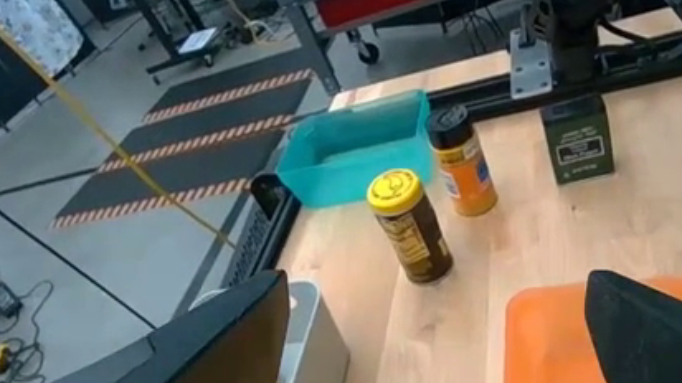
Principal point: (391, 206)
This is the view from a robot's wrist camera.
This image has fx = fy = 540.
Assuming camera axes x forward, y left, z up, what's the position vector of the yellow-lidded jar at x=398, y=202 with respect to the gripper fingertips, in centimeters?
Answer: (34.4, 0.3, 2.3)
Give the vector from the gripper fingertips to the lid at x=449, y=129 in centimeters, in the camera frame with x forward, y left, z up.
Answer: (39.3, -4.5, 9.1)
